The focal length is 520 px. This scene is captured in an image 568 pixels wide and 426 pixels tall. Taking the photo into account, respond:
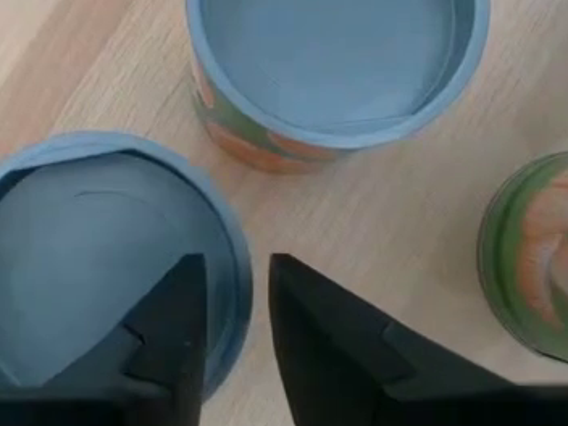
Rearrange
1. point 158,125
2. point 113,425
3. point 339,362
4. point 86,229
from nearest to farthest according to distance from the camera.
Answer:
point 113,425, point 339,362, point 86,229, point 158,125

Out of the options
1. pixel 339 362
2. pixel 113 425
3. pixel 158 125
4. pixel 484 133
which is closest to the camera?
pixel 113 425

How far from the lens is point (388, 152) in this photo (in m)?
0.176

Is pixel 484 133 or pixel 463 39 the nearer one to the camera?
pixel 463 39

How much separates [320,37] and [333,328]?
0.235 ft

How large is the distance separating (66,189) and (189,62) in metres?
0.074

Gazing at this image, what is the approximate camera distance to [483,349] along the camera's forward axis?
7.07 inches

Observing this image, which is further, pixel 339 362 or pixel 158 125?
pixel 158 125

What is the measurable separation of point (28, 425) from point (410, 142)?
0.161m

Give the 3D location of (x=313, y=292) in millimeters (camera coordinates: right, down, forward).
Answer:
(5, 13, 91)

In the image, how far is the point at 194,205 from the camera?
0.113m

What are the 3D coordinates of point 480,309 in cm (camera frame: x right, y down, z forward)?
(6.0, 3.0, 18.0)

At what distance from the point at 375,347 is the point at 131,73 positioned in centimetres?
12.4

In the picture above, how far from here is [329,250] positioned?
0.171 metres

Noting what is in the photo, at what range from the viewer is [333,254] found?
0.563 ft

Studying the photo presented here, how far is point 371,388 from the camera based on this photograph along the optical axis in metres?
0.066

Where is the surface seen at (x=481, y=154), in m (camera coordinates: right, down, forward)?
(0.062, -0.019, 0.182)

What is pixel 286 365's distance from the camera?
0.320 feet

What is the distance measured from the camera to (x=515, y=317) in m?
0.173

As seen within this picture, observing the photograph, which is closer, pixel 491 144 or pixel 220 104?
pixel 220 104

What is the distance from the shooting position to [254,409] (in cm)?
16.4

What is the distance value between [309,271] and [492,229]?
9.5 cm
